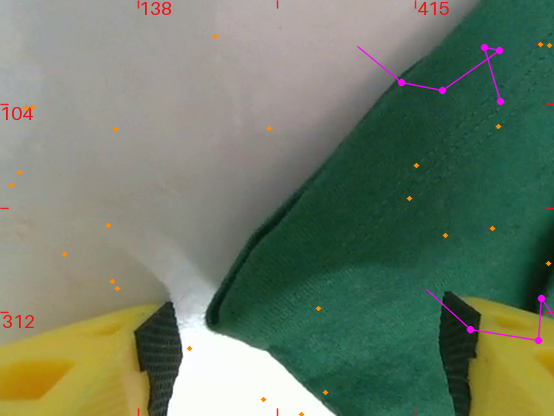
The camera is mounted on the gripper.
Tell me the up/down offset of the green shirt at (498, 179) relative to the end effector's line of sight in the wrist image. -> 1.8 cm up
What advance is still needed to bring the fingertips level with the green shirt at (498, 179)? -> approximately 2.3 cm
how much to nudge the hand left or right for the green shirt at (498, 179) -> 4.1 cm right
